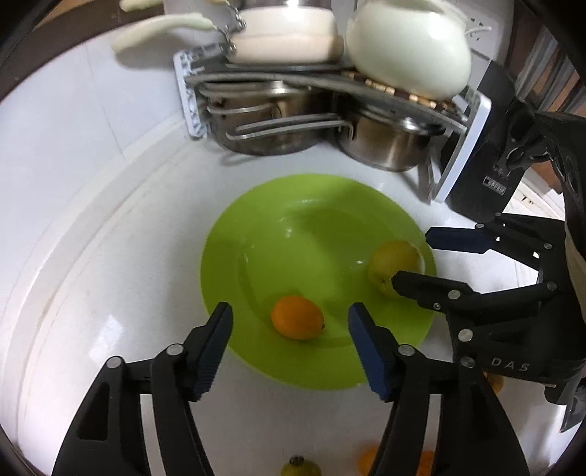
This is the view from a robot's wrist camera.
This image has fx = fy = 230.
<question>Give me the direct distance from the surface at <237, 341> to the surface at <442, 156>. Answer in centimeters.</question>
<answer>about 41.4 centimetres</answer>
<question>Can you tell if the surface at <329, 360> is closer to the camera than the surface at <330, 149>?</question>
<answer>yep</answer>
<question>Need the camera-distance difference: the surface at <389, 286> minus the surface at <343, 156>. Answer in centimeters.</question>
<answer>about -15.3 centimetres</answer>
